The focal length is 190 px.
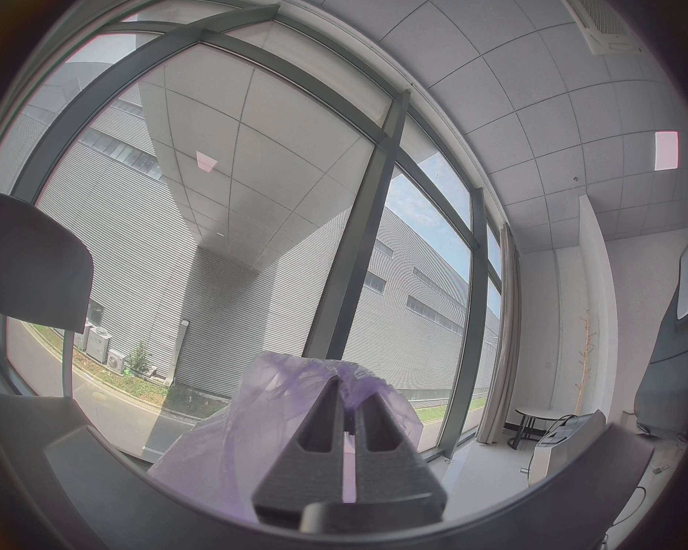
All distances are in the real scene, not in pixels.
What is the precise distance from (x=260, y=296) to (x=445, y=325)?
1291mm

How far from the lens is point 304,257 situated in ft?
2.506

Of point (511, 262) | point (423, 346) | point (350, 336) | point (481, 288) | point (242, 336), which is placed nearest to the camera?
point (242, 336)

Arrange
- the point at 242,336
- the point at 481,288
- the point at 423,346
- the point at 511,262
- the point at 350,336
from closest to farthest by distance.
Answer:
the point at 242,336
the point at 350,336
the point at 423,346
the point at 481,288
the point at 511,262

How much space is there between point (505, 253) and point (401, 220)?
7.096ft

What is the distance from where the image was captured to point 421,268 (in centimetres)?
117.8

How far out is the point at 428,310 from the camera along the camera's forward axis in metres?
1.190

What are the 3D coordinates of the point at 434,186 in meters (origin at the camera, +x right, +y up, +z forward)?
(0.720, 0.709, 1.346)

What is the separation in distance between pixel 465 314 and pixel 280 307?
161.0cm

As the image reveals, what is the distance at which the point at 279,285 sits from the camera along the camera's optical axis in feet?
2.297

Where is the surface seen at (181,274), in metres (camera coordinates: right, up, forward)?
(-0.563, 0.003, 0.539)

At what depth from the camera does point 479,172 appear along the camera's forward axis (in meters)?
1.732

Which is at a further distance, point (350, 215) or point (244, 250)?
point (350, 215)

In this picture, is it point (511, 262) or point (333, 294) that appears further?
point (511, 262)

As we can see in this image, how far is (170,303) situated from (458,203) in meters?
2.359

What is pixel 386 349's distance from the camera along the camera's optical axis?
3.103 feet

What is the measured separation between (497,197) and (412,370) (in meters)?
2.334

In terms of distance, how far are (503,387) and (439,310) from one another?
4.959 feet

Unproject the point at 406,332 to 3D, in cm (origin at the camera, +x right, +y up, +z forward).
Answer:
(36.1, -33.3, 104.5)

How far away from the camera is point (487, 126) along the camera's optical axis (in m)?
1.324

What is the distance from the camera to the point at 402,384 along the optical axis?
0.998 metres

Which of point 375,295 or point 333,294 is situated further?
point 375,295

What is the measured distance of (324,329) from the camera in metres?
0.678
